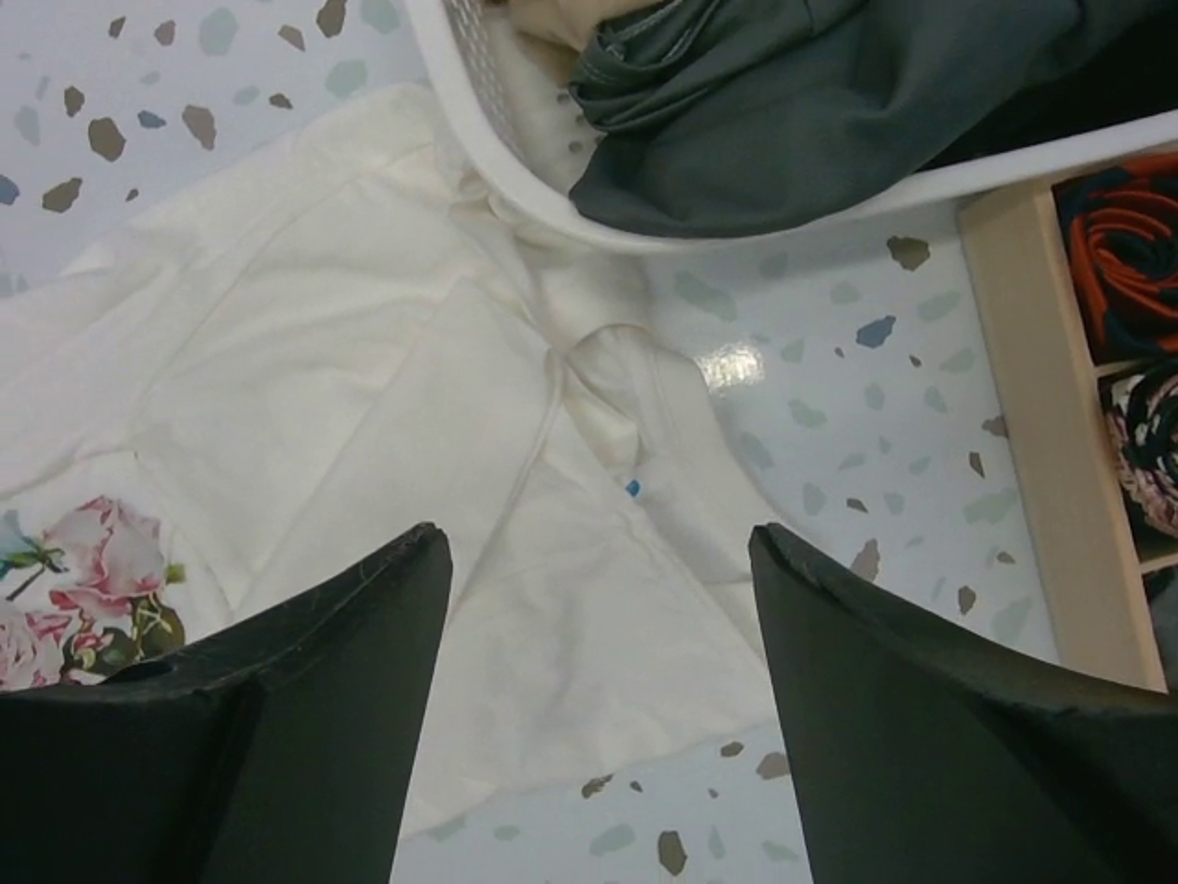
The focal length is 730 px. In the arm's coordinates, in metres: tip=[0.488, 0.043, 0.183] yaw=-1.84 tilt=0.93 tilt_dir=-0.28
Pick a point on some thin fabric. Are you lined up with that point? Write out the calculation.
Thin fabric: pixel (1138, 400)
Where the gripper would land if it went straight down: (594, 513)
Offset right in the picture ≈ 0.196 m
Offset up in the picture ≈ 0.042 m
Picture right, in the arm's axes = (cos(yaw), sin(yaw)) = (cos(-1.84), sin(-1.84)) = (-0.266, -0.964)
Picture up, in the arm's axes = (-sin(yaw), cos(yaw)) = (0.964, -0.266)
Move = offset right · picture right + offset up · picture up = 0.196 · (-0.266, -0.964) + 0.042 · (0.964, -0.266) = (-0.012, -0.200) m
Goal = tip + move = (0.488, 0.043) + (-0.012, -0.200) = (0.476, -0.157) m
Length of the move = √((-0.012)² + (-0.200)²) = 0.200 m
Lined up (within 0.02 m)? 0.200 ≥ 0.02, so no
